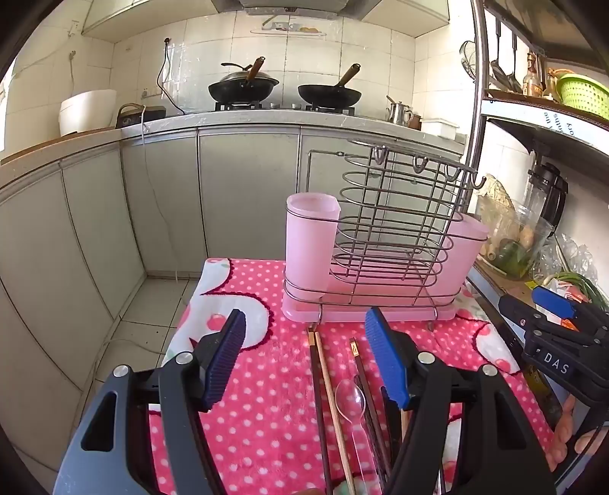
**Q: distance between the dark brown chopstick at [316, 366] and the pink polka-dot cloth at [261, 433]? Measure in centimetres.**
10.4cm.

**Quick check: width of the pink plastic cup at [309, 238]? Measure in centimetres.**
5.4cm.

**What's the overall length of the pink plastic cup at [309, 238]? Measure in centimetres.**
13.6cm.

**Where along the depth axis is the pink polka-dot cloth, counting from the camera? Measure in centimetres.**
17.6cm.

